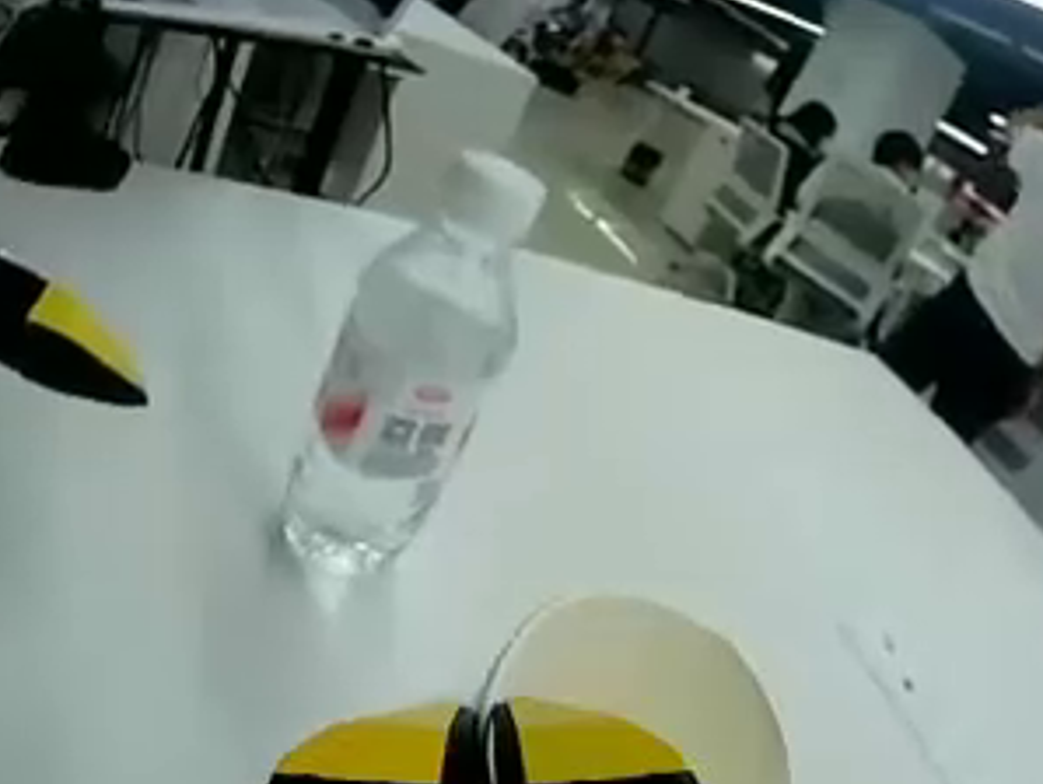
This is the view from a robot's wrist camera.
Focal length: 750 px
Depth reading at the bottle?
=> approx. 9.4 inches
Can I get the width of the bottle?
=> approx. 2.1 inches
